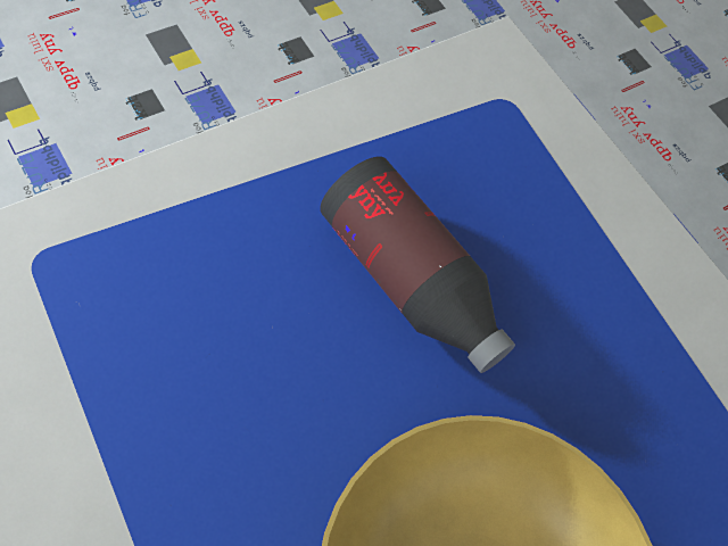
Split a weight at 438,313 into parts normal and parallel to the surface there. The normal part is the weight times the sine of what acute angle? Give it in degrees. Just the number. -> 34
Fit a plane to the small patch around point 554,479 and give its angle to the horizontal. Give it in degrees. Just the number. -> 52
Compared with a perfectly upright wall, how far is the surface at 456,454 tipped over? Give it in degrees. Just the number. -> 39
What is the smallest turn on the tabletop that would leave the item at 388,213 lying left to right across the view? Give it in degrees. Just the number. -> 53
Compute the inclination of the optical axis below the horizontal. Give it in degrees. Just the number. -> 61
